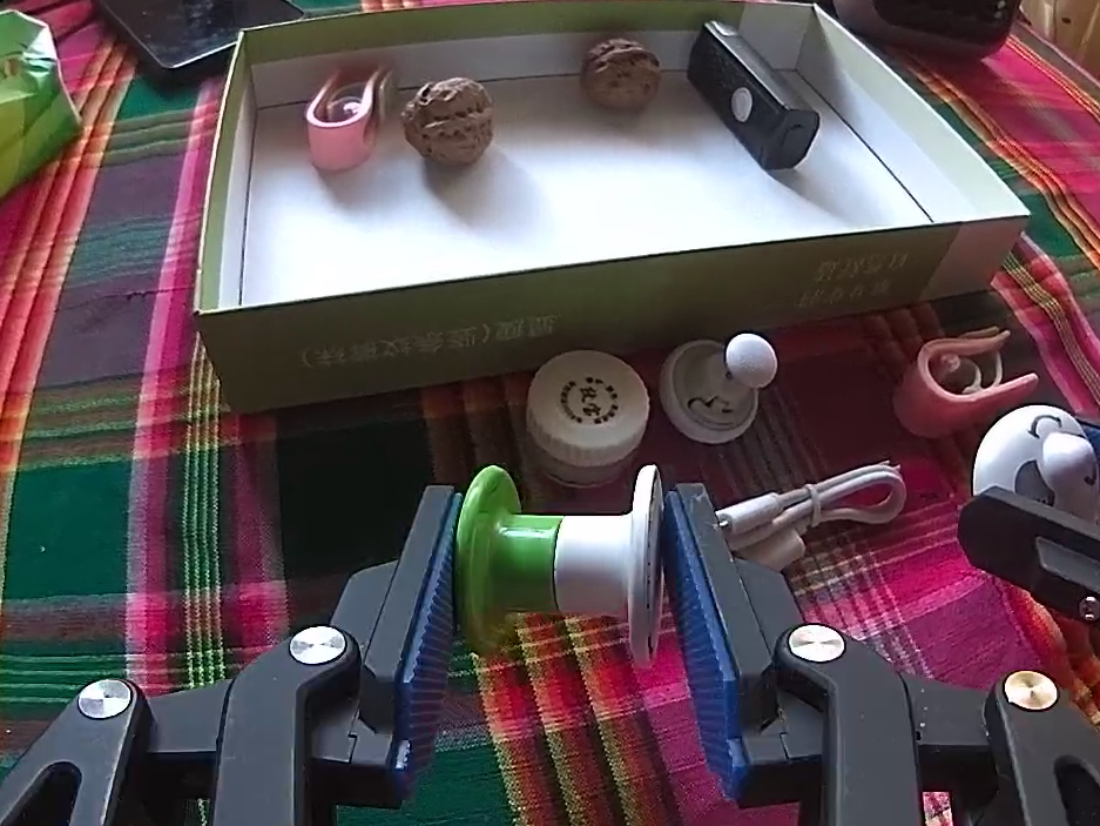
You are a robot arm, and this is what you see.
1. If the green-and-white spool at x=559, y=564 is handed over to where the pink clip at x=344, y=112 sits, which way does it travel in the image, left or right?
left
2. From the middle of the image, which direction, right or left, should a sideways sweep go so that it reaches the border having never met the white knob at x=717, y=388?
left
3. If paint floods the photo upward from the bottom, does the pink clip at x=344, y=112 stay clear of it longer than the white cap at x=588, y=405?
yes
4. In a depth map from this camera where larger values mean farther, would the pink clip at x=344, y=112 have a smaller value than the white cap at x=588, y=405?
no
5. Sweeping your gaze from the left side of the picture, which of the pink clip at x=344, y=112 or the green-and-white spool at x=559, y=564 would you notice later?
the green-and-white spool
